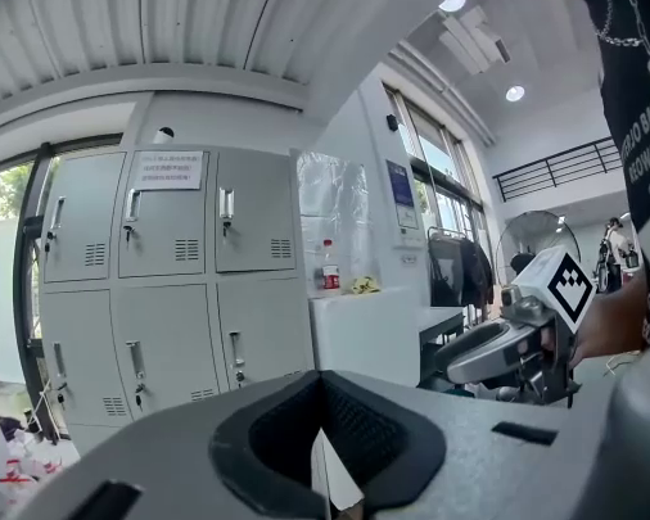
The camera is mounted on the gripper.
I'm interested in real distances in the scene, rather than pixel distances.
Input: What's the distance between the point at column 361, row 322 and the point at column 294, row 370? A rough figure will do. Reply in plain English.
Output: Close to 29 cm.
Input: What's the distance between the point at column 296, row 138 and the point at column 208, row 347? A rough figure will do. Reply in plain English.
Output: Close to 141 cm.
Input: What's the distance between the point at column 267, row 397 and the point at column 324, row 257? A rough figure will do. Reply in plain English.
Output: Close to 70 cm.
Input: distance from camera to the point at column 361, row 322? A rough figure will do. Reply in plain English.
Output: 69 cm, roughly.
